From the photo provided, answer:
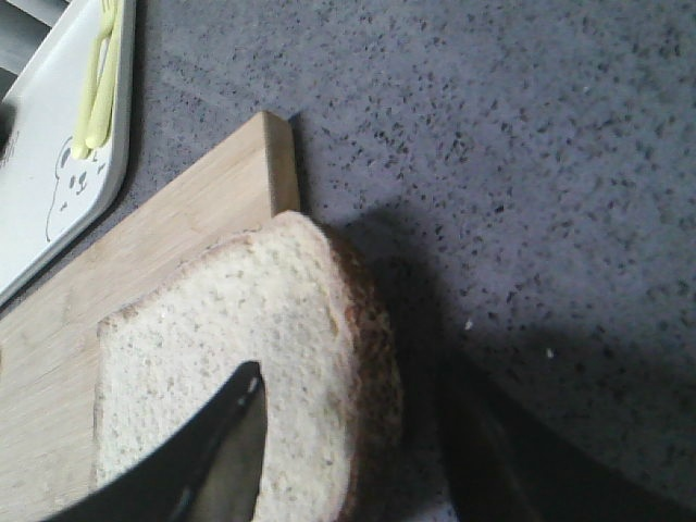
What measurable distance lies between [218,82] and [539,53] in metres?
0.186

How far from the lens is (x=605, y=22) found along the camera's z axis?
0.497ft

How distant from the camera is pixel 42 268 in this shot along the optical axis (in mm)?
384

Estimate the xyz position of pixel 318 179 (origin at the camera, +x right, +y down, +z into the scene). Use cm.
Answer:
(-1.1, -2.7, 21.4)

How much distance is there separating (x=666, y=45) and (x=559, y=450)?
0.115 metres

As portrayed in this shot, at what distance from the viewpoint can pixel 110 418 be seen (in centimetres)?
20.7

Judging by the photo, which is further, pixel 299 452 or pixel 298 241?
pixel 298 241

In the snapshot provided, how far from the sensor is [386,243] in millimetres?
181

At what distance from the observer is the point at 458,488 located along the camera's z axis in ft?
0.328

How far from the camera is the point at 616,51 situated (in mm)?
147

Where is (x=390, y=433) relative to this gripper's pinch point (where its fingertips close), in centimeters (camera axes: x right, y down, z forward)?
(0.9, 1.4, 1.8)

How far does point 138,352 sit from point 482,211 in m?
0.138

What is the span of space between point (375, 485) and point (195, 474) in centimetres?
7.0

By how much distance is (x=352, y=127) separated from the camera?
20.9 cm

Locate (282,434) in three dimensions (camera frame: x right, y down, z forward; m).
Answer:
(-0.017, 0.050, 0.145)

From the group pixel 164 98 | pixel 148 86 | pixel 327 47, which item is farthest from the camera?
pixel 148 86

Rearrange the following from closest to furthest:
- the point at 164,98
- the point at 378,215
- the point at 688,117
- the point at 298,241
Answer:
1. the point at 688,117
2. the point at 298,241
3. the point at 378,215
4. the point at 164,98

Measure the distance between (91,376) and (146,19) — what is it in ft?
0.873

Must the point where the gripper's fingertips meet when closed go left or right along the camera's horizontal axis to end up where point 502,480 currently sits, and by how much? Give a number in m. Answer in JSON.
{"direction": "right", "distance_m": 0.018}

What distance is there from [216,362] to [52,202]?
30.8cm

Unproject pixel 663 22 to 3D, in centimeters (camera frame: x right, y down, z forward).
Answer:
(8.3, -5.9, 14.0)

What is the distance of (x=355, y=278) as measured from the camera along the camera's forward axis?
0.483 ft

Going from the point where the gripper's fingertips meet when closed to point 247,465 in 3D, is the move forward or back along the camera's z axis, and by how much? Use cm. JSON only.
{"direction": "back", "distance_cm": 2.4}

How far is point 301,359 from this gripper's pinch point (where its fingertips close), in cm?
3.4

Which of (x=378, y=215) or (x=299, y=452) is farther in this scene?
(x=378, y=215)

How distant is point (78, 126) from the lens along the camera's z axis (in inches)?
15.41

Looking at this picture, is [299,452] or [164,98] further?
[164,98]
